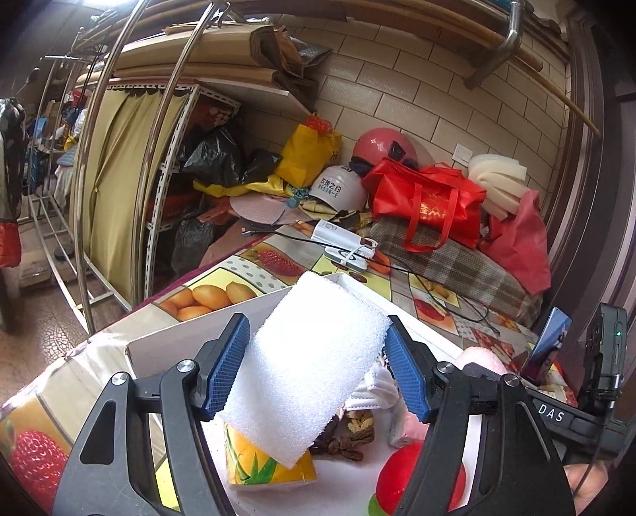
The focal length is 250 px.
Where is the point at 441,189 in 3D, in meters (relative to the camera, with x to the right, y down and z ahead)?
(0.391, -0.215, 0.657)

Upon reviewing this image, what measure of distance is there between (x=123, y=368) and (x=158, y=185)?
835 mm

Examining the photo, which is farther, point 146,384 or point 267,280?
point 267,280

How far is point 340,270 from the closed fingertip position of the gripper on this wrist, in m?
0.35

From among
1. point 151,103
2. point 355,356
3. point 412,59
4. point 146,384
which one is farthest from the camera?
point 412,59

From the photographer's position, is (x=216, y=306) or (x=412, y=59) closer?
(x=216, y=306)

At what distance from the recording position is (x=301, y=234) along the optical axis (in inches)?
21.89

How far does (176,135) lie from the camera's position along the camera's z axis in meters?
0.68

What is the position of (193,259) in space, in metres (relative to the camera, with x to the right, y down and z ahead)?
(-0.457, 0.001, 0.846)

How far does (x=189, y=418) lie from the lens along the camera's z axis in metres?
0.05

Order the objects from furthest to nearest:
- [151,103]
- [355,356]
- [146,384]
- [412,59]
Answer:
[412,59]
[151,103]
[355,356]
[146,384]

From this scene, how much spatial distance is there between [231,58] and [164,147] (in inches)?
15.79

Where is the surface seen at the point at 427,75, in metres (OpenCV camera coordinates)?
(0.517, -0.839, 0.788)

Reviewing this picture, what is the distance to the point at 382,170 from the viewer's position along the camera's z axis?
69.8 cm

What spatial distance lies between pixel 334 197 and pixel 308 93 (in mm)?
496

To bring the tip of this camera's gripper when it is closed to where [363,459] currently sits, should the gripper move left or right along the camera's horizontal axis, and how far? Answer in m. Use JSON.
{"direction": "right", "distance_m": 0.038}

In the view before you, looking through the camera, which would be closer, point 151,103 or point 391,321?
point 391,321

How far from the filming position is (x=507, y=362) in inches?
13.99

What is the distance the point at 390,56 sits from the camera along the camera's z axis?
80.1cm

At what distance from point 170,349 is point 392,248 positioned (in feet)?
2.29

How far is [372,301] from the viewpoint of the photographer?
13.19 inches

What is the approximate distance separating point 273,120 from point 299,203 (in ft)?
1.73

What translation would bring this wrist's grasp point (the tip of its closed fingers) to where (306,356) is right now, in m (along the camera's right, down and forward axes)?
(-0.003, 0.007, -0.030)

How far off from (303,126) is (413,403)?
0.82 meters

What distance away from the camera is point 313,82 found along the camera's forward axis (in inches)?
33.23

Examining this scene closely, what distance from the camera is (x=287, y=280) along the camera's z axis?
35.8 cm

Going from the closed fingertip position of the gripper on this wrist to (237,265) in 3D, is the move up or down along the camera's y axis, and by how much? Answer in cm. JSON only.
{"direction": "up", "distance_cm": 2.7}
